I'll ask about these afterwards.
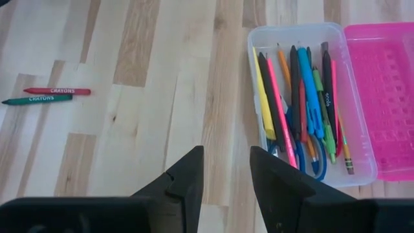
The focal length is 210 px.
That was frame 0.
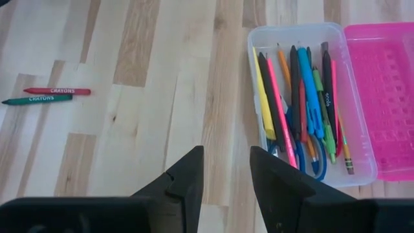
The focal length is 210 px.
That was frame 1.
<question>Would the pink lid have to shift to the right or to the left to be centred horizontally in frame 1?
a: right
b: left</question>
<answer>b</answer>
